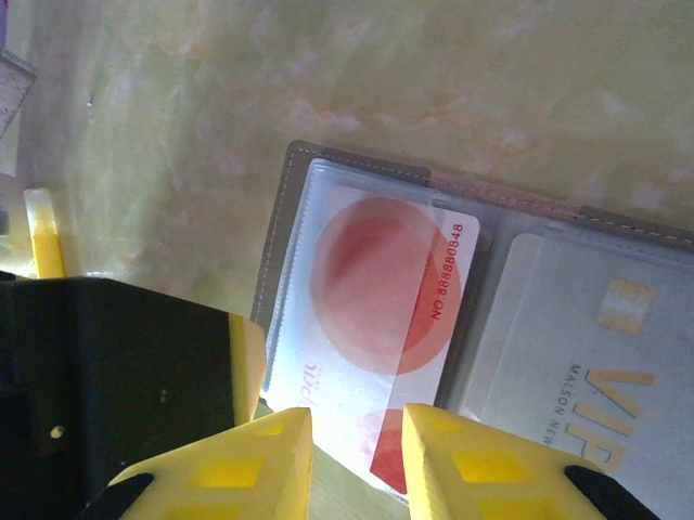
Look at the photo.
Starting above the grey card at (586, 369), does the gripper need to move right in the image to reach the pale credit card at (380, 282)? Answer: no
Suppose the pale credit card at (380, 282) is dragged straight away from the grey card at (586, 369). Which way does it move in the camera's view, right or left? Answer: left
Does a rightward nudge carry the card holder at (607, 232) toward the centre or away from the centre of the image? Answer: away from the centre
